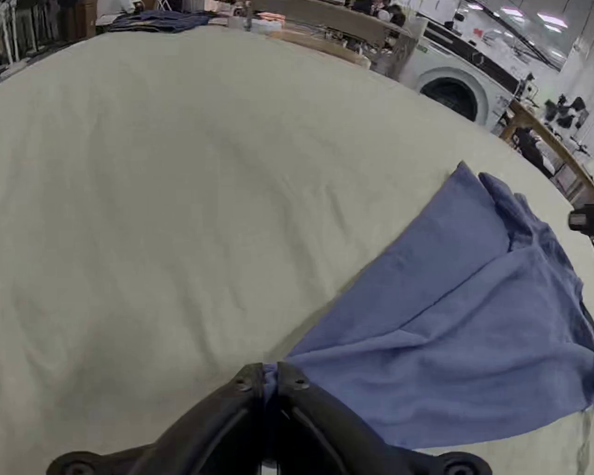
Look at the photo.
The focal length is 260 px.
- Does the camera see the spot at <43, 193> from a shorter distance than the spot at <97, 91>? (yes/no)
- yes
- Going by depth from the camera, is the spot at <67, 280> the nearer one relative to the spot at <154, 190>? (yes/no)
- yes
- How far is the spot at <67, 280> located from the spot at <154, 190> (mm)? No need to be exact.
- ~102 millimeters
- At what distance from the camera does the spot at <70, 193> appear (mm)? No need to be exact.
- ~172 millimeters
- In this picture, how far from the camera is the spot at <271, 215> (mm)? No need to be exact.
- ~216 millimeters
